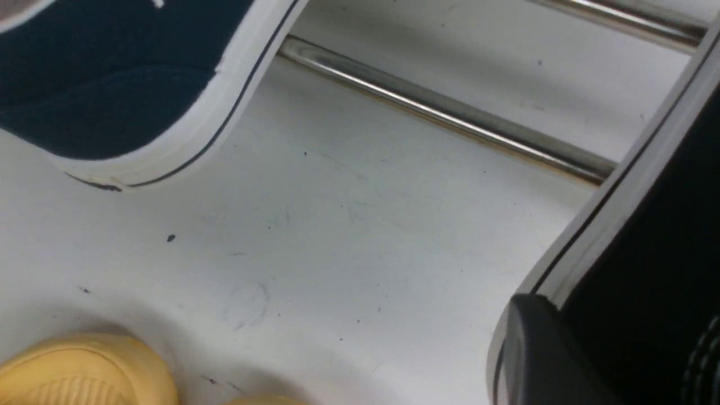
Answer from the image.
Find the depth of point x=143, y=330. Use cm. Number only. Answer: 23.3
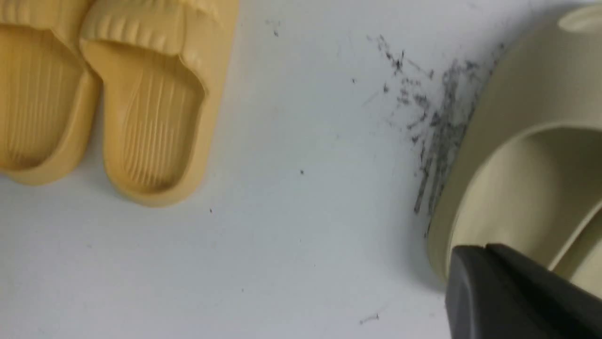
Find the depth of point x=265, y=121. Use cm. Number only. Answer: 36.7
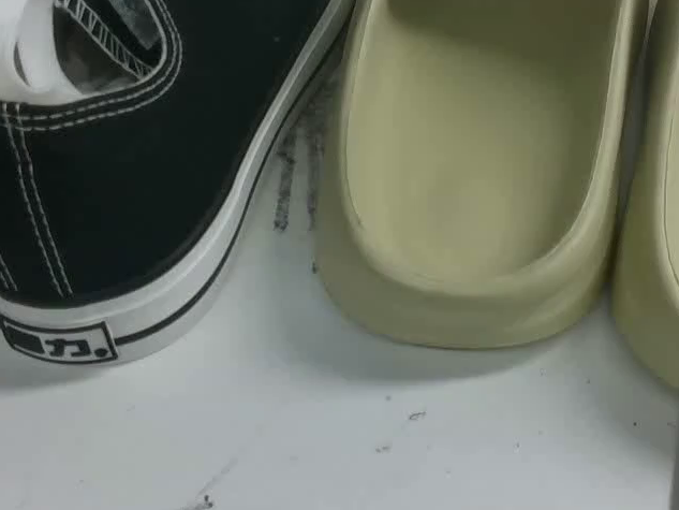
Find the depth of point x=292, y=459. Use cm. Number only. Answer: 25.5
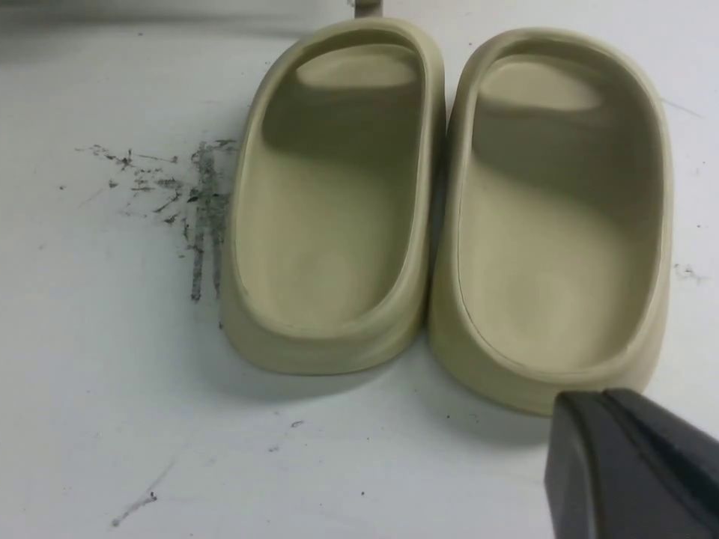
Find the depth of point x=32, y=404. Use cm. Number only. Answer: 26.6
